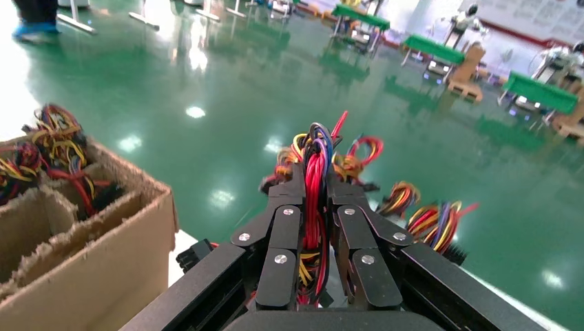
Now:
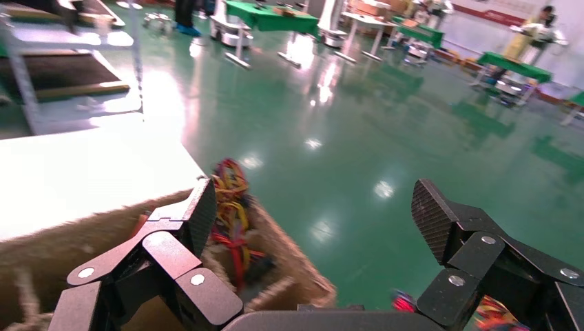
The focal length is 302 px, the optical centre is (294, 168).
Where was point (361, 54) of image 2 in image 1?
[226, 12]
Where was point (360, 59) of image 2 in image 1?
[226, 17]
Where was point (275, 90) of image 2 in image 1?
[135, 57]
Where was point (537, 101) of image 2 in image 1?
[383, 47]
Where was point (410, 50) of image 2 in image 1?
[274, 6]
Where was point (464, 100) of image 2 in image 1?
[327, 51]
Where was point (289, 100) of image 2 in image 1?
[153, 65]
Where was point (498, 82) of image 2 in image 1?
[353, 32]
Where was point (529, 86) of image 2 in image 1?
[375, 34]
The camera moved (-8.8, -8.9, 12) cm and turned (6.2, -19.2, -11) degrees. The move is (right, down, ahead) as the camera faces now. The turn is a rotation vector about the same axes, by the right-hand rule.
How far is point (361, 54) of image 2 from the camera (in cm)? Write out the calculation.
Same point in image 1: (226, 12)
Lens distortion: small
Without the rotation = (226, 12) rotated by (-6.2, 19.2, 11) degrees = (355, 52)
Parallax in x = 355 - 361 = -6 px, too small to triangulate
Estimated depth ≈ 474.4 cm
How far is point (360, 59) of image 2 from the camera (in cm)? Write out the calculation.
Same point in image 1: (226, 17)
Lens distortion: small
Without the rotation = (226, 17) rotated by (-6.2, 19.2, 11) degrees = (354, 56)
Parallax in x = 354 - 360 = -6 px, too small to triangulate
Estimated depth ≈ 454.9 cm
